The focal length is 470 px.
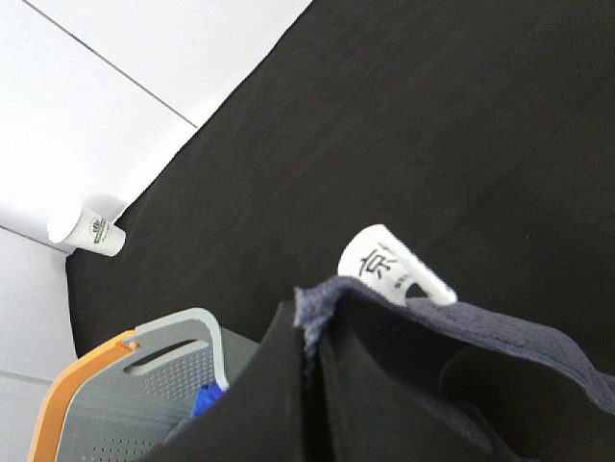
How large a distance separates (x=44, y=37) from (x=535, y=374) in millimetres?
868

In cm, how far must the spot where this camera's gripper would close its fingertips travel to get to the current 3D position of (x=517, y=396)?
36.7

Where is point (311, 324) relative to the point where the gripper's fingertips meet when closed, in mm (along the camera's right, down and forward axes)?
(1, -7, -19)

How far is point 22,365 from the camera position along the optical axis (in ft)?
2.296

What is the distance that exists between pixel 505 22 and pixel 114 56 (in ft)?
2.156

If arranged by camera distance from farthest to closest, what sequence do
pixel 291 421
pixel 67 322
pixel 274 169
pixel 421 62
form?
pixel 67 322 > pixel 274 169 > pixel 421 62 > pixel 291 421

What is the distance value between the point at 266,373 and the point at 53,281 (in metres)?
0.983

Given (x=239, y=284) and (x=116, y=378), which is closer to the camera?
(x=116, y=378)

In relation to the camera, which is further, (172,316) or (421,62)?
(421,62)

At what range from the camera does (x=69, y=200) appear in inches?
36.18

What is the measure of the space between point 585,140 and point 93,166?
0.864m

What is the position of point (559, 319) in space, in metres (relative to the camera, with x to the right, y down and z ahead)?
(0.223, 0.096, 0.421)

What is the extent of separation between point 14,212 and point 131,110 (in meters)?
0.314

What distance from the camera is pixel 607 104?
0.480 metres

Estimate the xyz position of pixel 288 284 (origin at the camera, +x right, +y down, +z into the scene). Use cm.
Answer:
(-2.3, 10.0, 63.7)

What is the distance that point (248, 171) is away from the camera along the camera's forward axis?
813 millimetres

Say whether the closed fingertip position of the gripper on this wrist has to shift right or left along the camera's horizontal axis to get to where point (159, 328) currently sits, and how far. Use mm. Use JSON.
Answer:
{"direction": "left", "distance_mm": 137}

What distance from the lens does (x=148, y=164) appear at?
1.014 metres

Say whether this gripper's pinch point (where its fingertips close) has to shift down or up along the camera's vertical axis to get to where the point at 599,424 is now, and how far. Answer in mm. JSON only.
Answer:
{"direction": "down", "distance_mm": 134}

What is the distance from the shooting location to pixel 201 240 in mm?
807

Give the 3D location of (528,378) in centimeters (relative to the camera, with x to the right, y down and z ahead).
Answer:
(19.2, 14.6, 41.4)

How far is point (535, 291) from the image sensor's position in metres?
0.443

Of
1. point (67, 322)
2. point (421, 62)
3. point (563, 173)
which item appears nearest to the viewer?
point (563, 173)

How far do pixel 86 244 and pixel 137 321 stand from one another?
210 millimetres

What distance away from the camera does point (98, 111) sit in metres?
0.913

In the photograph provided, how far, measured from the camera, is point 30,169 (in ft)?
3.032

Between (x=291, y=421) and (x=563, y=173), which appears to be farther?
(x=563, y=173)
